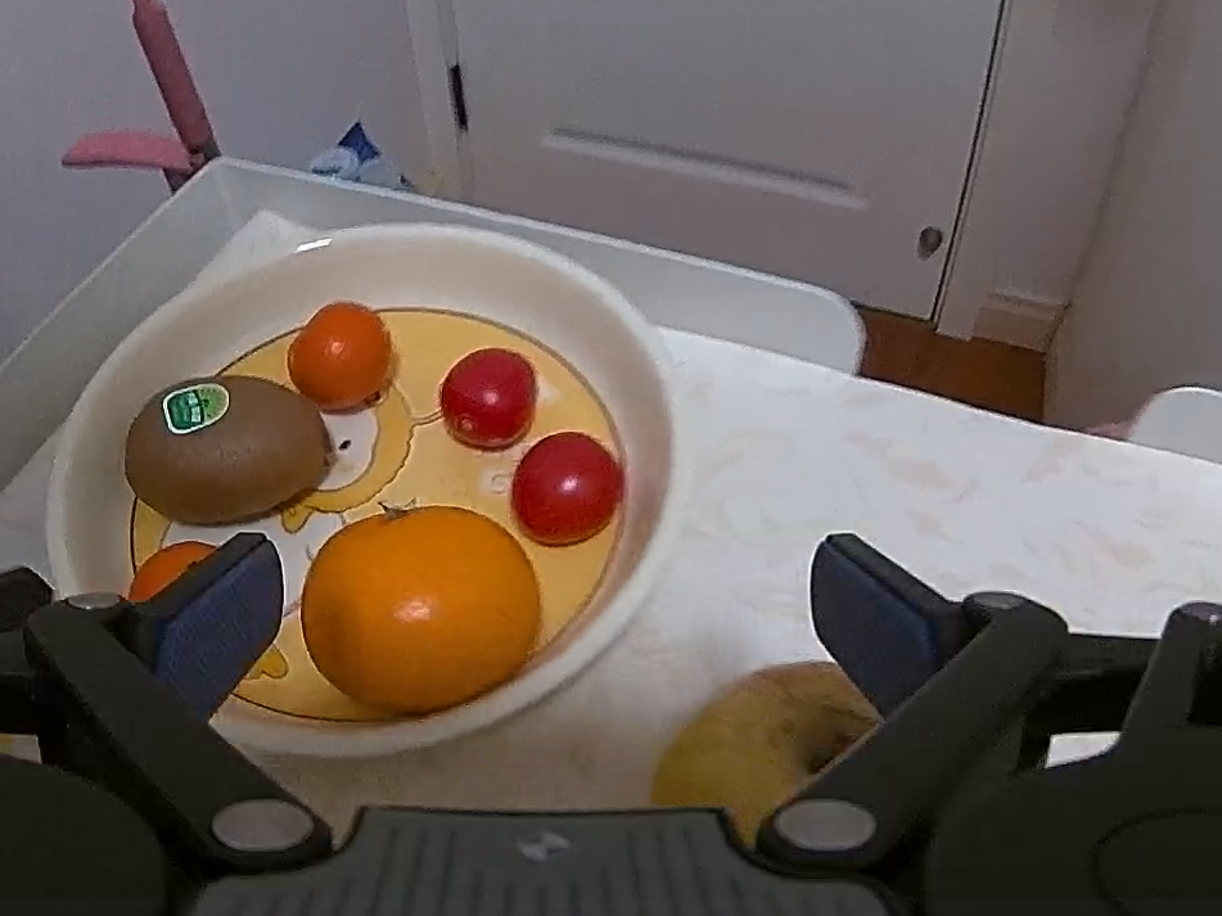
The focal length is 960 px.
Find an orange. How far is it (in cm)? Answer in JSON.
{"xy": [423, 607], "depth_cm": 21.7}
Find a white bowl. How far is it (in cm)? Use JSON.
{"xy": [465, 270], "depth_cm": 34.8}
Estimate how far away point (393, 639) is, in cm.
21.4
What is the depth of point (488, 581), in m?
0.223
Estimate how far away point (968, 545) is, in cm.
27.5
